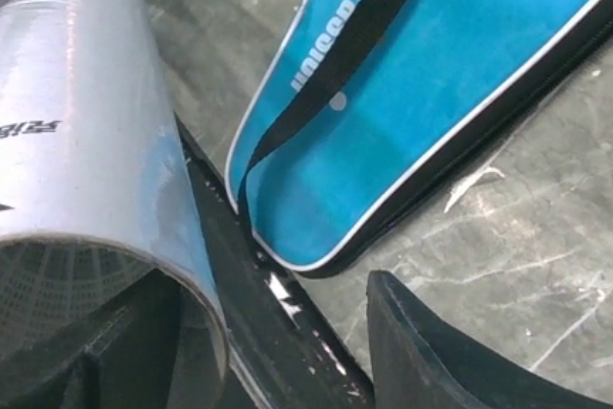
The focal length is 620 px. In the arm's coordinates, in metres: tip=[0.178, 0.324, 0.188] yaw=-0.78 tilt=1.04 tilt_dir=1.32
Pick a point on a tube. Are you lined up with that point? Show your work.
Tube: pixel (51, 135)
Spot straight below the gripper: (534, 234)
Error right in the image: about -0.027 m
Error up in the image: about 0.033 m
Image right, in the arm's axes = (cos(yaw), sin(yaw)) = (cos(-0.78), sin(-0.78)) = (0.711, -0.703)
Image up, in the arm's axes = (-sin(yaw), cos(yaw)) = (0.703, 0.711)
Move = error right * image right + error up * image up = -0.027 * (0.711, -0.703) + 0.033 * (0.703, 0.711) = (0.004, 0.042) m
New position = tip + move = (0.178, 0.324) + (0.004, 0.042) = (0.182, 0.366) m
Length of the move = sqrt(0.004^2 + 0.042^2) = 0.042 m
Lined up (within 0.02 m)? 0.042 >= 0.02, so no
